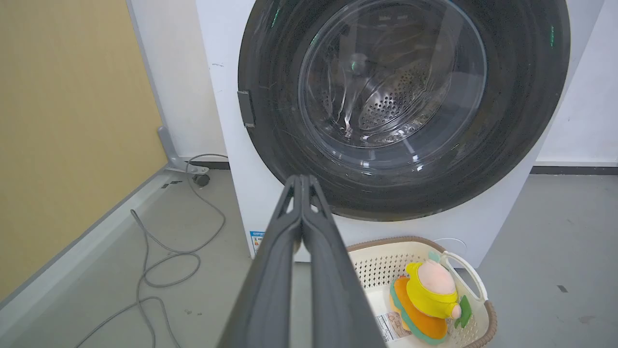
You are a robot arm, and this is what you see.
Operator: How far is pixel column 231, row 283 from where the picture was taken (centimeters)? Tell me briefly.
Robot: From where the picture was taken, pixel column 231, row 283 is about 65.3 cm away.
Operator: How far is pixel column 129, row 94 from where the picture was taken (centimeters)? Tell me briefly.
Robot: From where the picture was taken, pixel column 129, row 94 is about 87.1 cm away.
Operator: How far is pixel column 271, row 130 from where the picture was taken (centimeters)? Tell me briefly.
Robot: From where the picture was taken, pixel column 271, row 130 is about 43.0 cm away.
Operator: How far is pixel column 155, row 284 from where the picture was taken (centimeters)? Tell me briefly.
Robot: From where the picture was taken, pixel column 155, row 284 is about 66.0 cm away.
Operator: How far is pixel column 170, row 181 from where the picture was taken (centimeters)? Tell me briefly.
Robot: From where the picture was taken, pixel column 170, row 181 is about 113.8 cm away.
Operator: How far is pixel column 218, row 166 from where the picture was taken (centimeters)? Tell me briefly.
Robot: From where the picture was taken, pixel column 218, row 166 is about 118.3 cm away.
Operator: Pixel column 566, row 237 — depth (centimeters)? Tell me briefly.
Robot: Along the camera's viewing axis, pixel column 566, row 237 is 71.7 cm out.
